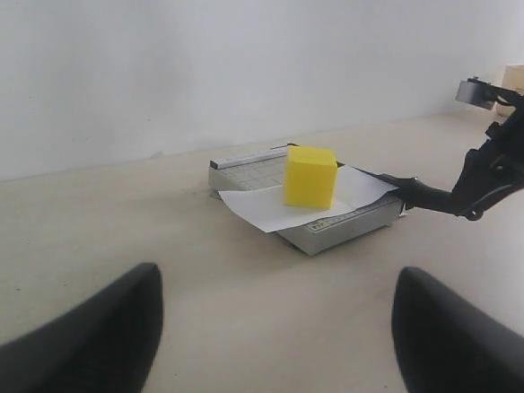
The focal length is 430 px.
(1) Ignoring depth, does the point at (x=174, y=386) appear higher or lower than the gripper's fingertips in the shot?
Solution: lower
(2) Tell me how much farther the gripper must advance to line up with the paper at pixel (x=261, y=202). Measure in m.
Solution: 0.411
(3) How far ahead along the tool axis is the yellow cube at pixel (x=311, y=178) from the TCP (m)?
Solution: 0.406
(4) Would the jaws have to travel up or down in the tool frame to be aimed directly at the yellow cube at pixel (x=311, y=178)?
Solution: down
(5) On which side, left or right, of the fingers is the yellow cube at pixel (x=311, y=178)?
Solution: right
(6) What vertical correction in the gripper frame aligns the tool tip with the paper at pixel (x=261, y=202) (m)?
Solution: down by 0.130
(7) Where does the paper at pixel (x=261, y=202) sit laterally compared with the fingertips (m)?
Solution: left by 0.019
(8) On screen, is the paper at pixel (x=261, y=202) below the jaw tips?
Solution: no
